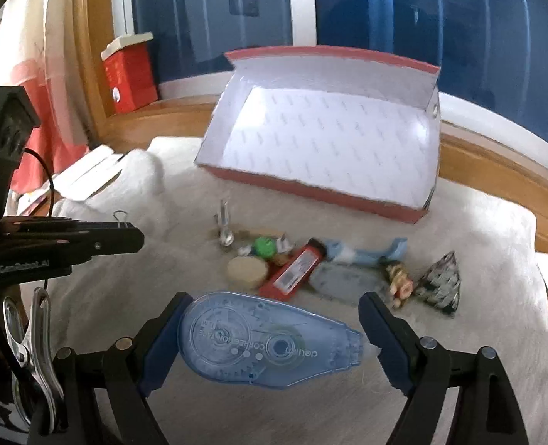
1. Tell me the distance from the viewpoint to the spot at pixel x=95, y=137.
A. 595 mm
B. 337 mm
A
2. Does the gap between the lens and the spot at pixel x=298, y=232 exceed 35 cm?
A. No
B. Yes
A
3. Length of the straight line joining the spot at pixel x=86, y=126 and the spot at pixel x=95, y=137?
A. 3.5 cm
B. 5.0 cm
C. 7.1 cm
C
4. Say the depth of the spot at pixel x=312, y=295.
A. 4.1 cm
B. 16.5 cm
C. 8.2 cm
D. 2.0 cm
B
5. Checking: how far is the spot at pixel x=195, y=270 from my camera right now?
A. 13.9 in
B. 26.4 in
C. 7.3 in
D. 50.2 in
C
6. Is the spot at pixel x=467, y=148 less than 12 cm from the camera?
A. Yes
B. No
B
